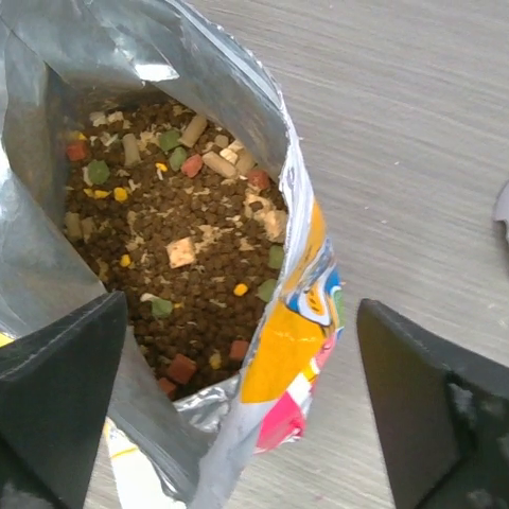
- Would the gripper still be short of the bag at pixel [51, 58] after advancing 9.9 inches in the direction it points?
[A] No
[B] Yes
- A
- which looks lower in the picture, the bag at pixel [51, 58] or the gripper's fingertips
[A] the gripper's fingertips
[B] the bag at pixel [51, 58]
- A
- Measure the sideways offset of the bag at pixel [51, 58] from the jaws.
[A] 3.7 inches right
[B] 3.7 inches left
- B
